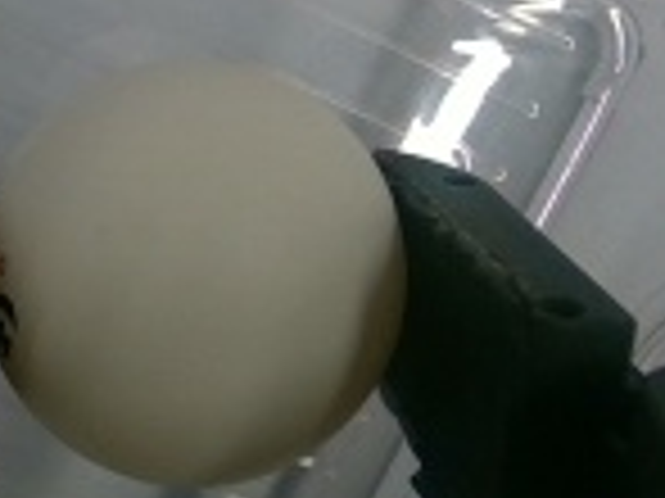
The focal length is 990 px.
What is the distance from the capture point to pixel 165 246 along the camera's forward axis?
7.1 centimetres

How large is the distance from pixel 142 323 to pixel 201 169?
13mm

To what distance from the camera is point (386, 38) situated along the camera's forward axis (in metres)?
0.148

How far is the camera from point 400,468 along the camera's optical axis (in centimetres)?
16.9

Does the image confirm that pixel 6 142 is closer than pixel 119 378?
No

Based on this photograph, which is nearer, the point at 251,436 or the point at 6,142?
the point at 251,436

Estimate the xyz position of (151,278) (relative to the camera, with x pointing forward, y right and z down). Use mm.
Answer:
(71, -13, 2)

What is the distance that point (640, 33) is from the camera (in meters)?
0.160

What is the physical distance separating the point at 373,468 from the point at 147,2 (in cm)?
8.3

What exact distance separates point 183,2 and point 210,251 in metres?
0.078

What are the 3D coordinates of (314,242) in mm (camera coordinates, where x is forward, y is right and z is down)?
(76, -2, -1)

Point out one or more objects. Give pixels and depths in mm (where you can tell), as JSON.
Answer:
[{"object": "white ball", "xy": [192, 273], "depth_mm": 72}, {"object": "clear plastic box", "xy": [585, 52]}]

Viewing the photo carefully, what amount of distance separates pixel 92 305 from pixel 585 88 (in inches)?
4.19

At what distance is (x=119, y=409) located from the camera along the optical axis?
0.239ft

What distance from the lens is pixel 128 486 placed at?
0.522 feet

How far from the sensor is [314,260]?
0.076 metres

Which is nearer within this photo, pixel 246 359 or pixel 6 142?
pixel 246 359

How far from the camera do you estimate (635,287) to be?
171 mm
